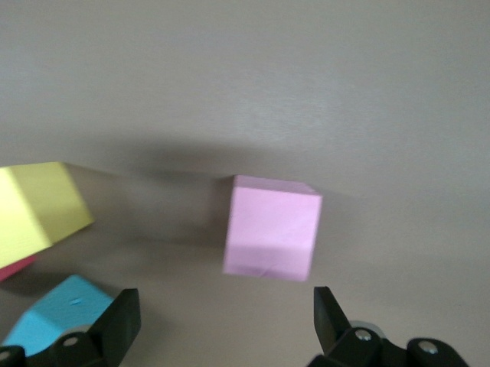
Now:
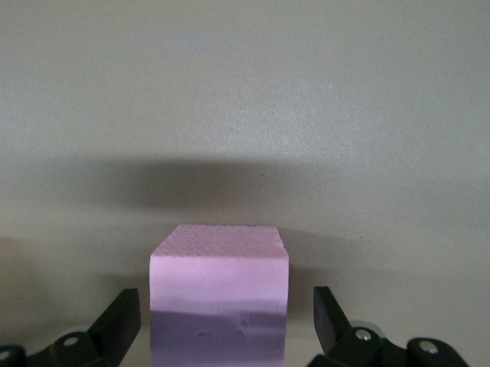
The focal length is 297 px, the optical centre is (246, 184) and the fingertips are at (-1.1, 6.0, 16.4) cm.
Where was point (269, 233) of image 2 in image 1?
[301, 185]
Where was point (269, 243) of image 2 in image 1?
[305, 190]
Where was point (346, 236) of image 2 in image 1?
[355, 196]
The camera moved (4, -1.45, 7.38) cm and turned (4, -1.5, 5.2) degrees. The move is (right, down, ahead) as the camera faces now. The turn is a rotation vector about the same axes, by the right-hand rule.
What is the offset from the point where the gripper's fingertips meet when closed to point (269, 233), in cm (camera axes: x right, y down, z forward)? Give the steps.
Match in image 1: (301, 185)
Lens distortion: small
With the camera's turn undone = (301, 185) rotated by (-4, 1.5, -5.2) degrees = (310, 200)
Shift in x = 310 - 269 = 41 px
Pixels from centre = 310 - 246 = 64 px
Depth = (focal length * move right - pixels from centre * move ahead) / shift = (297 * 4 - 64 * 7.38) / 41 = (1188 - 472.32) / 41 = 715.68 / 41 = 17.5 cm
Right of the camera = (x - centre x) * depth / focal length = (269 - 246) * 17.5 / 297 = 1.4 cm
Down from the camera = (y - centre y) * depth / focal length = (233 - 184) * 17.5 / 297 = 2.9 cm
From the fingertips = (right, down, depth) - fingertips = (1.4, 2.9, 17.5) - (-1.1, 6.0, 16.4) = (2.5, -3.1, 1.1) cm
Between the fingers? no
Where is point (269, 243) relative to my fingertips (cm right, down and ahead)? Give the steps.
Match in image 1: (305, 190)
Lens distortion: small
With the camera's turn undone = (305, 190) rotated by (-4, 1.5, -5.2) degrees = (315, 205)
Shift in x = 315 - 269 = 46 px
Pixels from centre = 315 - 246 = 69 px
Depth = (focal length * move right - pixels from centre * move ahead) / shift = (297 * 4 - 69 * 7.38) / 46 = (1188 - 509.22) / 46 = 678.78 / 46 = 14.8 cm
Right of the camera = (x - centre x) * depth / focal length = (269 - 246) * 14.8 / 297 = 1.1 cm
Down from the camera = (y - centre y) * depth / focal length = (243 - 184) * 14.8 / 297 = 2.9 cm
From the fingertips = (right, down, depth) - fingertips = (1.1, 2.9, 14.8) - (-1.1, 6.0, 16.4) = (2.2, -3.1, -1.6) cm
Between the fingers? no
